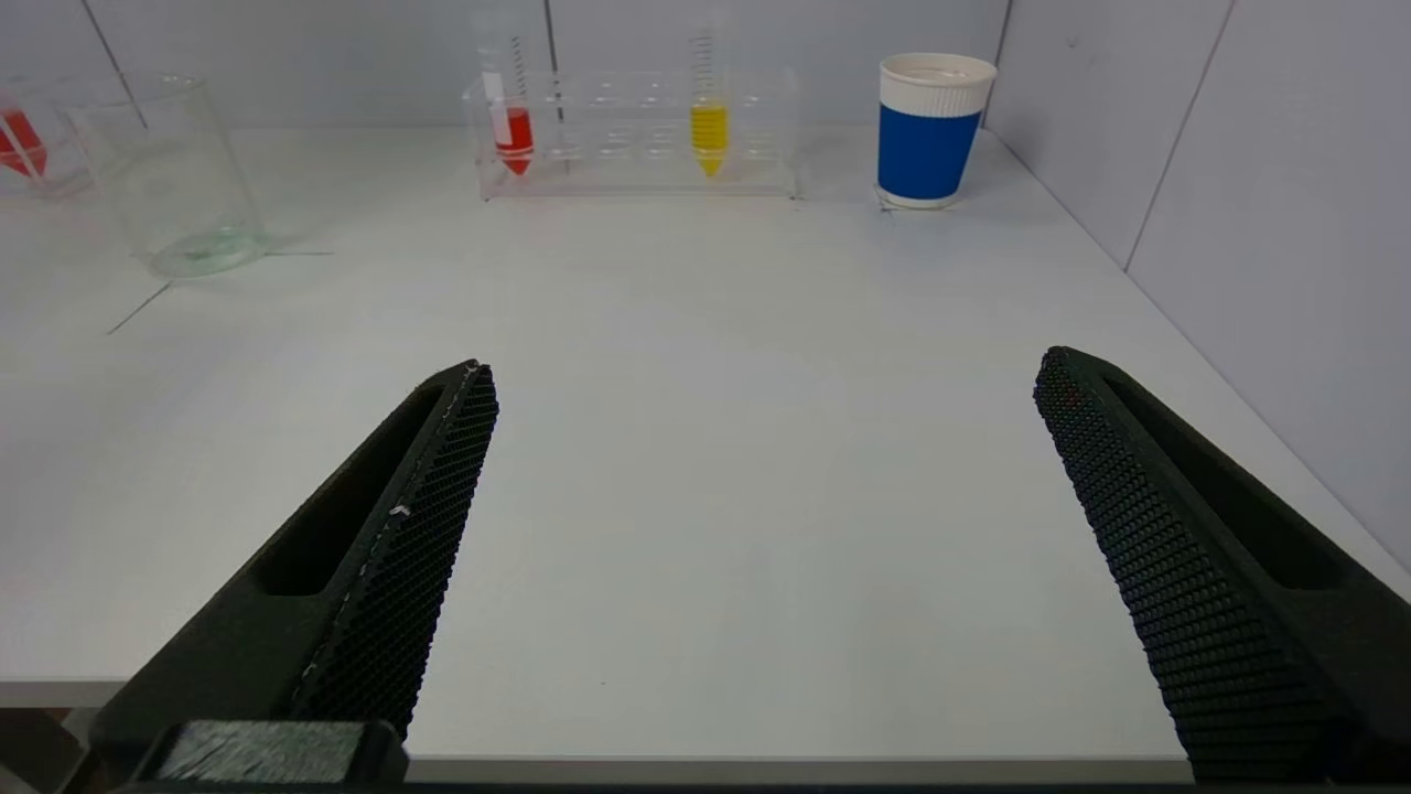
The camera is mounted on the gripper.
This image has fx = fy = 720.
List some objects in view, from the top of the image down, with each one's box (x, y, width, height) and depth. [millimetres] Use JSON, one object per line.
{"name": "tube with red liquid", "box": [475, 3, 59, 172], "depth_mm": 486}
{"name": "tube with yellow liquid", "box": [690, 9, 40, 169], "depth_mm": 509}
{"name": "blue paper cup", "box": [877, 53, 120, 155], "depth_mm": 466}
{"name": "clear test tube rack", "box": [464, 69, 335, 132], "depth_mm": 616}
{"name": "clear glass beaker", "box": [55, 73, 212, 206], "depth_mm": 400}

